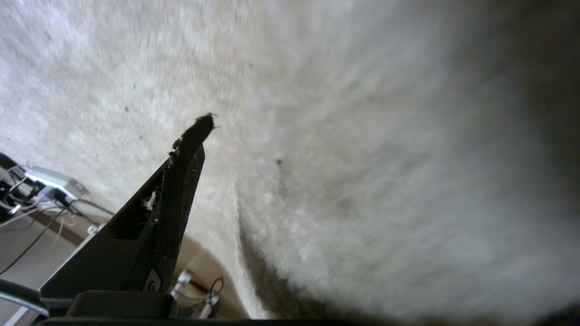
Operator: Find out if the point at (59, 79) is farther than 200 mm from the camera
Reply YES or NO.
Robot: YES.
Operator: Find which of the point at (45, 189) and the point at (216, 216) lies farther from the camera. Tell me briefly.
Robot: The point at (45, 189).
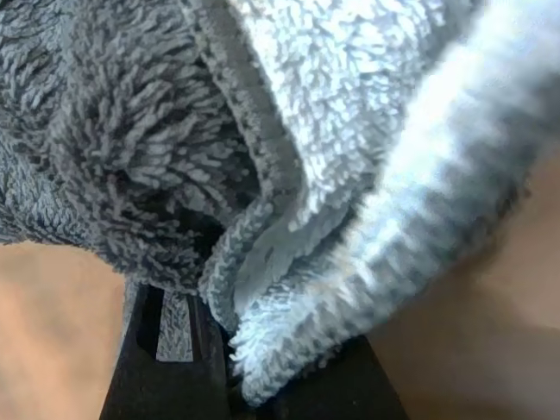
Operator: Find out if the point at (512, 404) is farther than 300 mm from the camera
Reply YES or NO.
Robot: NO.
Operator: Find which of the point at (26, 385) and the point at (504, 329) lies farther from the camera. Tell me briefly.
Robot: The point at (26, 385).
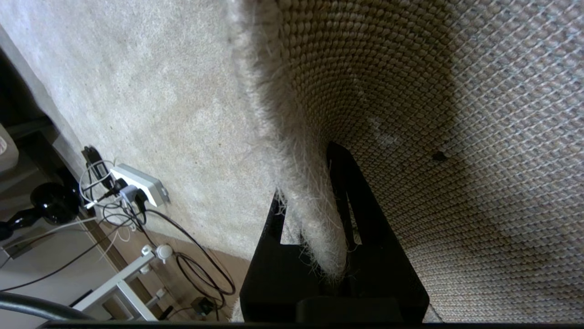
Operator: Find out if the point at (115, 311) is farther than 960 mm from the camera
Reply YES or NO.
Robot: YES.
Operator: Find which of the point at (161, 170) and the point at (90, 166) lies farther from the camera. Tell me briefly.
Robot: The point at (90, 166).
